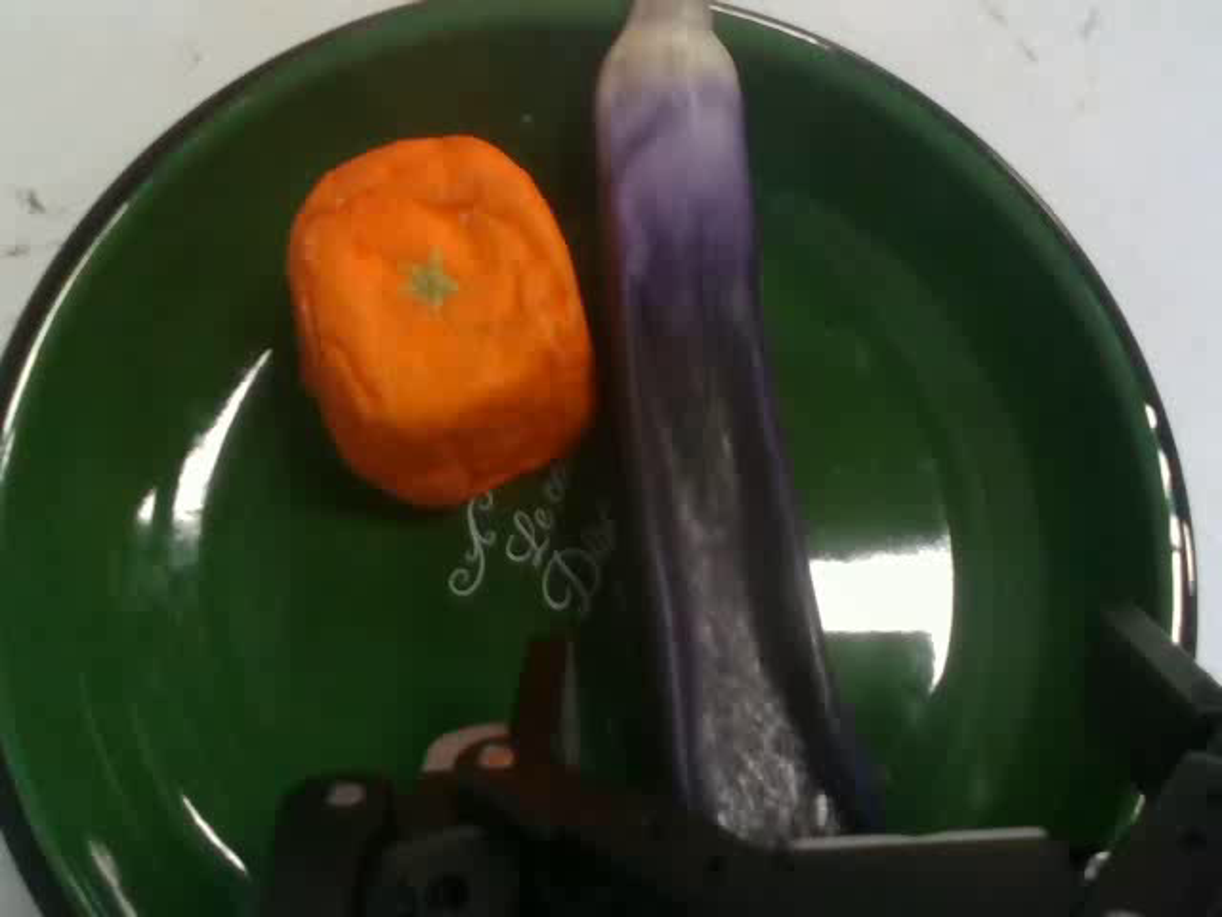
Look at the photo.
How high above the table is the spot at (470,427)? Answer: 0.040 m
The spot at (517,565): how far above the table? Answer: 0.000 m
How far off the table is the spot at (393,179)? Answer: 0.049 m
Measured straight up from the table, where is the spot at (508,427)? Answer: 0.035 m
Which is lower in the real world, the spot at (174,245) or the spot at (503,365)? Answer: The spot at (174,245)
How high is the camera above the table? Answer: 0.239 m
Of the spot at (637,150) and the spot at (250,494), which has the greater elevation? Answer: The spot at (637,150)
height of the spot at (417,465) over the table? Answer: 0.032 m
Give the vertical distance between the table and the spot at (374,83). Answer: 0.025 m
